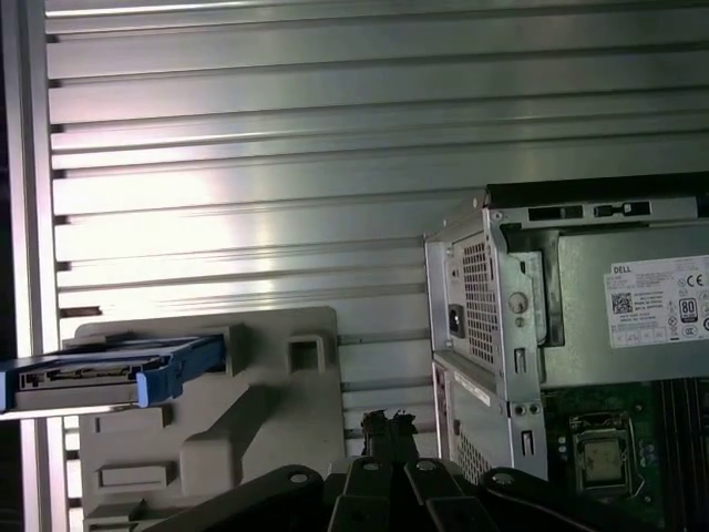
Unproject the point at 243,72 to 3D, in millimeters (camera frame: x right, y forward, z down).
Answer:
(-97, 382, -174)

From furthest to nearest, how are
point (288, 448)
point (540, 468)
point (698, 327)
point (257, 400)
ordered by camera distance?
1. point (288, 448)
2. point (257, 400)
3. point (698, 327)
4. point (540, 468)

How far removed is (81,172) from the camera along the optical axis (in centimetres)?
37.6

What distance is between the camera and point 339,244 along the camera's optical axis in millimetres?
377

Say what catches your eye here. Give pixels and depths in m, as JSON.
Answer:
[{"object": "disk", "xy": [111, 371], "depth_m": 0.217}]

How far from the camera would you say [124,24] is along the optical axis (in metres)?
0.38

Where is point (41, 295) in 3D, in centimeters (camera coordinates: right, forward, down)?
(-26.9, 37.2, 2.1)

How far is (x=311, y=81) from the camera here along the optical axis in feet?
1.25

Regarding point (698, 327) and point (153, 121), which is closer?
point (698, 327)

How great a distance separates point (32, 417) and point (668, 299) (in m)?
0.33

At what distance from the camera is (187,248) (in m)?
0.37

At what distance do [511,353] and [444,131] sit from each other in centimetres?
24.0

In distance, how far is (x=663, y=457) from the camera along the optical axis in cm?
35.6

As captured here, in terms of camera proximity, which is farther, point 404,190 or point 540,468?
point 404,190

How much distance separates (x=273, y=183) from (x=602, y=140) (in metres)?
0.29

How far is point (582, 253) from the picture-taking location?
0.719ft

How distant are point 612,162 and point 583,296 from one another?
0.747 feet

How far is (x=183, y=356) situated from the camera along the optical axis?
25.3 centimetres
